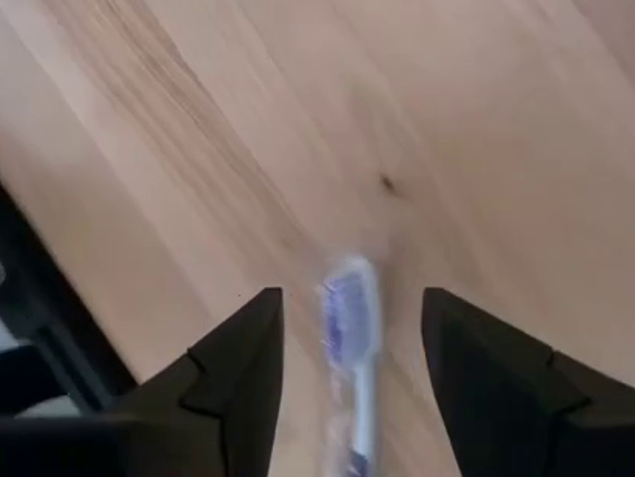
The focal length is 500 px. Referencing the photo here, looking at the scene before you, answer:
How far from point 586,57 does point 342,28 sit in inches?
2.49

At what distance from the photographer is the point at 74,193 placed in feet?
0.592

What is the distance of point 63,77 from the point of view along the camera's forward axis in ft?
0.560

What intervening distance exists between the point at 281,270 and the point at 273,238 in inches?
0.43

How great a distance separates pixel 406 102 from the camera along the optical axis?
0.138 metres

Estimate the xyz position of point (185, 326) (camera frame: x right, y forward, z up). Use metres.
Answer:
(-0.047, 0.179, -0.031)

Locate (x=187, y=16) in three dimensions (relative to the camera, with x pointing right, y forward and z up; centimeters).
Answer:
(-4.0, 15.2, 6.9)

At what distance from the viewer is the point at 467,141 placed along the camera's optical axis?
0.446 feet

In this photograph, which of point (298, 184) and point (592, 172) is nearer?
point (592, 172)

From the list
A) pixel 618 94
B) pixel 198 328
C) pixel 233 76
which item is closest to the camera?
pixel 618 94

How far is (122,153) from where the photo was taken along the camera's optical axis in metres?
0.170

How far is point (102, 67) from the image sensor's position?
0.165 m

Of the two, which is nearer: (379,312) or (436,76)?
(436,76)

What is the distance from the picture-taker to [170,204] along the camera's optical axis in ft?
0.555

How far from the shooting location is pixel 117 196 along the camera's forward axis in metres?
0.175

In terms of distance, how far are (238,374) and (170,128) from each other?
0.116 m

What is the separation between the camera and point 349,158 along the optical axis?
147 mm

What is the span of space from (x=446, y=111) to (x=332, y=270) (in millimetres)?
58

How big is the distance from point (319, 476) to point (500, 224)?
10.7cm

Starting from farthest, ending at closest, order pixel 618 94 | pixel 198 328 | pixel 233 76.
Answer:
pixel 198 328
pixel 233 76
pixel 618 94

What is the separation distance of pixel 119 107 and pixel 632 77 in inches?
5.94

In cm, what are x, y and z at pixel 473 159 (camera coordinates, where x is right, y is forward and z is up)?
(4.3, 13.7, 2.2)

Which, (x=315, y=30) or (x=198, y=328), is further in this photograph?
(x=198, y=328)
